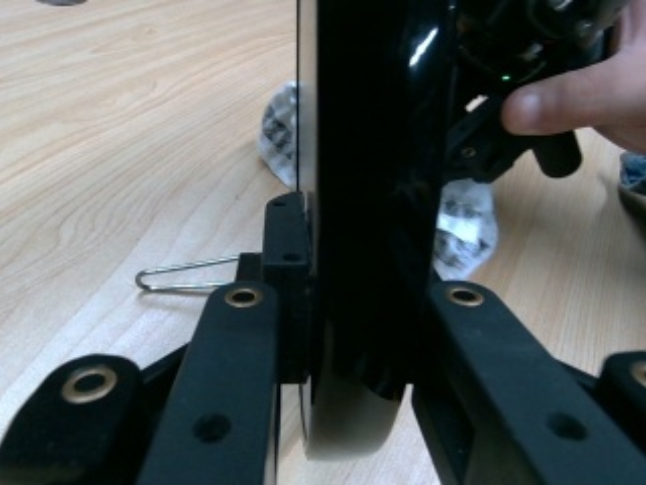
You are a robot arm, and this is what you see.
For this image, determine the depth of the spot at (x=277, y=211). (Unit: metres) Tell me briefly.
Relative to the camera, the spot at (x=277, y=211) sits at a depth of 0.106 m.

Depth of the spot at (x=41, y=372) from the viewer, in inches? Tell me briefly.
From the viewpoint of this photo, the spot at (x=41, y=372) is 6.3 in away.

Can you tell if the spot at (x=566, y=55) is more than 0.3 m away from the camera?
no

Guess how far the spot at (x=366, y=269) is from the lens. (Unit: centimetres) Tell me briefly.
The z-distance from the camera to the spot at (x=366, y=269) is 6.7 cm.

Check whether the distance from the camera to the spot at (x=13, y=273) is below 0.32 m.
yes

